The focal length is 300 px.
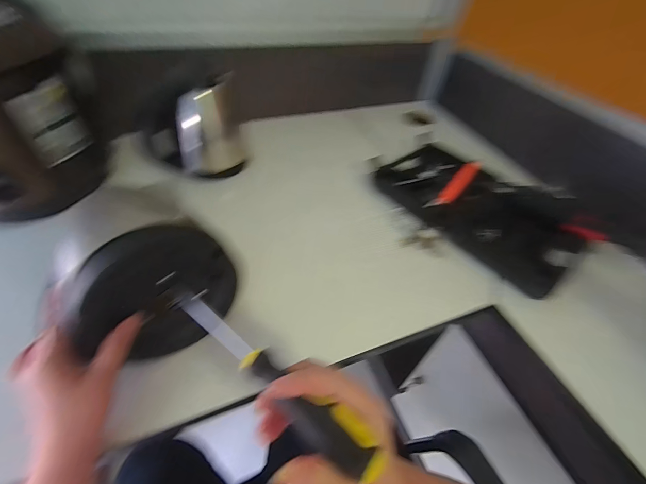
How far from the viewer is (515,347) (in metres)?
0.409

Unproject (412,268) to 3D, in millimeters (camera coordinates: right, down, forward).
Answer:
(134, 39, 445)

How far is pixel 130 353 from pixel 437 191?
1.657ft

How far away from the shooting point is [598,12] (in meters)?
0.482

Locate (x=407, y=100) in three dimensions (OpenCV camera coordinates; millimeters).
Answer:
(228, -381, 802)

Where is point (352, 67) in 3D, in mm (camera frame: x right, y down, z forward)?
(74, -427, 727)

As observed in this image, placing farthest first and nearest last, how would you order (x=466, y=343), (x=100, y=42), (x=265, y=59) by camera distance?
(x=265, y=59)
(x=466, y=343)
(x=100, y=42)

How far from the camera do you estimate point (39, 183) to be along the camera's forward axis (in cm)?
41.9

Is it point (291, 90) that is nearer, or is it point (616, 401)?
point (616, 401)

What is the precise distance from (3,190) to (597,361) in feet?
2.799

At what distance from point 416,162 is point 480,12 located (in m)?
0.340

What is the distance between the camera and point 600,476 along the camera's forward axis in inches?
13.99

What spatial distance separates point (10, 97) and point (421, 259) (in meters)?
0.560

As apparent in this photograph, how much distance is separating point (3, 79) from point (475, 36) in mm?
789

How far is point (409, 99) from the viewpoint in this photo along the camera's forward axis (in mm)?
801

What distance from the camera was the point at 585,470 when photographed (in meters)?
0.380

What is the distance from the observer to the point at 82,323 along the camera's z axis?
243 millimetres

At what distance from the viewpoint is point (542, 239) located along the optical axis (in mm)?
470

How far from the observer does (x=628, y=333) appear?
40.3cm

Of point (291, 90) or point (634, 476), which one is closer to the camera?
point (634, 476)

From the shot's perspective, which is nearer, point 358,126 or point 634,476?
point 634,476

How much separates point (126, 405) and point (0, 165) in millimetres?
336

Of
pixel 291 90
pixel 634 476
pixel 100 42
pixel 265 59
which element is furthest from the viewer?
pixel 291 90
